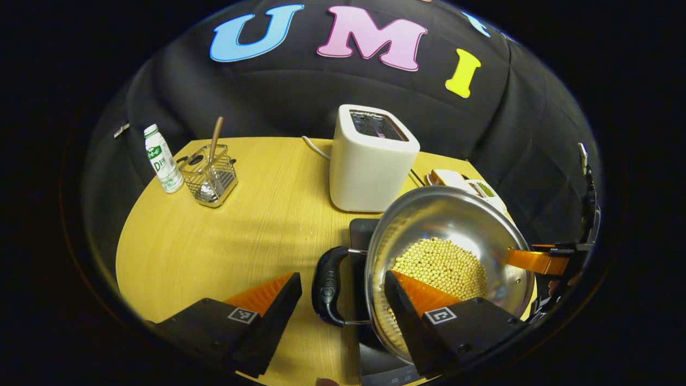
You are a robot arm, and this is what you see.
**I'd like the distance from the camera to the white toaster at (370, 160). Tell me briefly.**
9.0 inches.

**I'd like the distance from the camera to the point at (447, 276). Tell me briefly.**
7.2 inches.

**I'd like the distance from the camera to the point at (277, 120). Tell me briefly.**
21.3 inches.

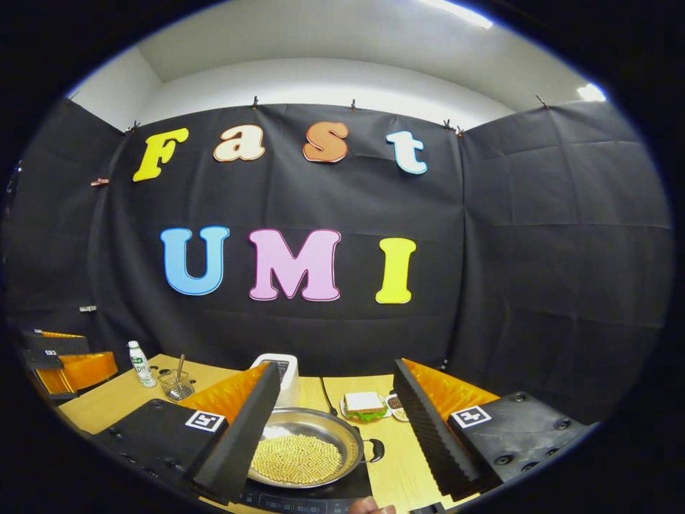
**I'd like the distance from the camera to the sandwich at (365, 405). Tell me briefly.**
19.8 inches.

**I'd like the distance from the camera to the point at (447, 275). Tell me briefly.**
39.2 inches.

**I'd like the distance from the camera to the point at (355, 101). Tell me briefly.**
41.8 inches.

